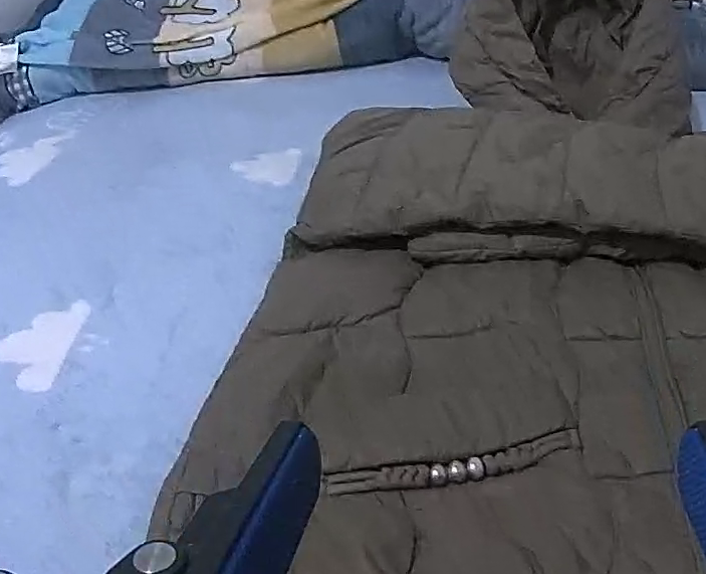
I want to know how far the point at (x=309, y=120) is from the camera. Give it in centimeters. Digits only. 73.3
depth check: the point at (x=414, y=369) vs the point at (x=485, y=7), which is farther point at (x=485, y=7)
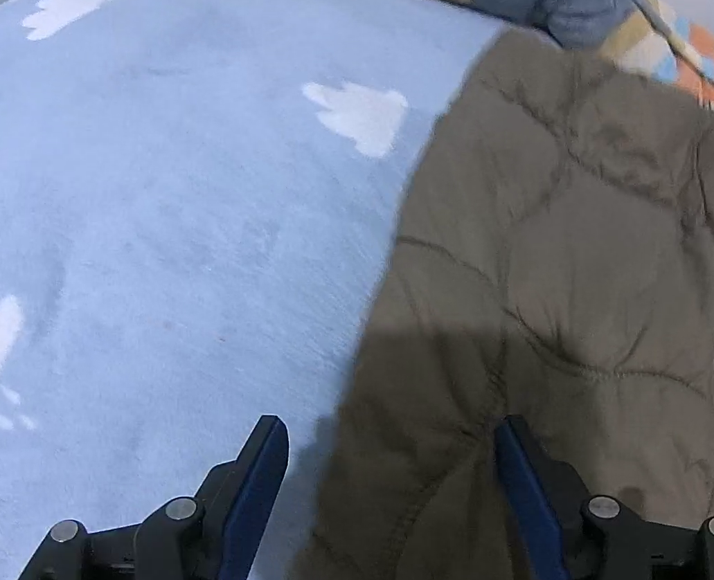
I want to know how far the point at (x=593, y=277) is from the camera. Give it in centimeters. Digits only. 13.8
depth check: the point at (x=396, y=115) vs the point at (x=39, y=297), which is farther point at (x=396, y=115)
